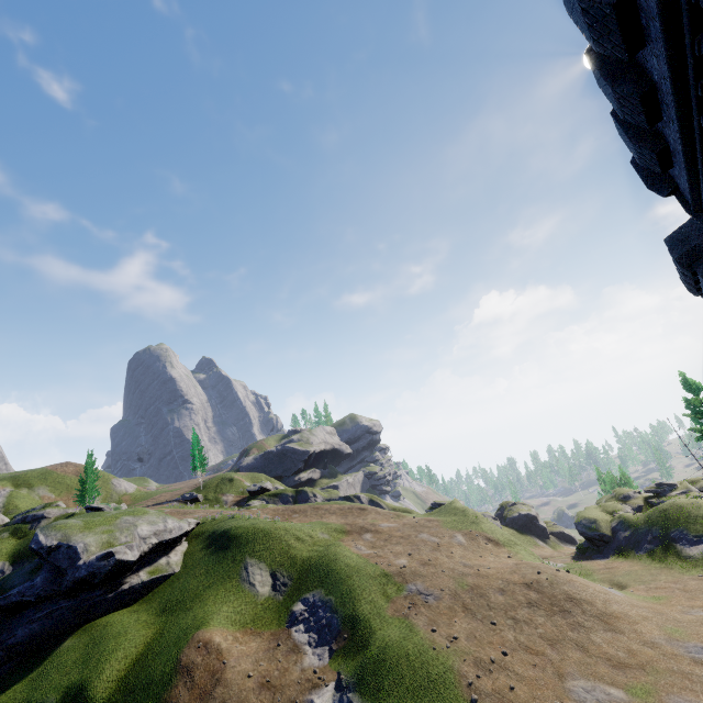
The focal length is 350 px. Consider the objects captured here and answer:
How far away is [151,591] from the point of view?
27969mm

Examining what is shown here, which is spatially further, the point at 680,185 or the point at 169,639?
the point at 169,639

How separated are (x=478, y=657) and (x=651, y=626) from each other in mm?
8414

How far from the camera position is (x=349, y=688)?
55.2ft

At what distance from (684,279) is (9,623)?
50509mm

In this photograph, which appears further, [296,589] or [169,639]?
[296,589]

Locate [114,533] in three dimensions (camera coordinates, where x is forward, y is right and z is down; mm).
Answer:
(27844, -18751, 14400)

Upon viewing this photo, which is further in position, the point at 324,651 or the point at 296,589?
the point at 296,589

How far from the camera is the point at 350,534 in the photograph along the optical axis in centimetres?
3312

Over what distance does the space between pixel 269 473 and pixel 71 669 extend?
165 ft

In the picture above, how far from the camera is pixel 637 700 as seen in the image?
12.6m

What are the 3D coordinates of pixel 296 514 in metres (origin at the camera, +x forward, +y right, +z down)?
(41.22, -6.50, 19.13)

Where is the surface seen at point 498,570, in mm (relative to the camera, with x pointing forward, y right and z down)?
(22422, 9354, 13979)

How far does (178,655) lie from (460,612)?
54.5 ft

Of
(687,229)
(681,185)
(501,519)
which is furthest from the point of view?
(501,519)

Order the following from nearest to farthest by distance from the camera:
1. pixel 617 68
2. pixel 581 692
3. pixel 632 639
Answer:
1. pixel 617 68
2. pixel 581 692
3. pixel 632 639

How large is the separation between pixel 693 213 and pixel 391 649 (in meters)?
21.8

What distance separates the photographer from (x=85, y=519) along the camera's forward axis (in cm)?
2989

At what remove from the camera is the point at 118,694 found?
1959 centimetres

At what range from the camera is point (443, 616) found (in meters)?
19.3

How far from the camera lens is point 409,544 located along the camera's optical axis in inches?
1122

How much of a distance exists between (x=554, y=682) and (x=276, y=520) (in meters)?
25.2

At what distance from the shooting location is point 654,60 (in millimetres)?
6098
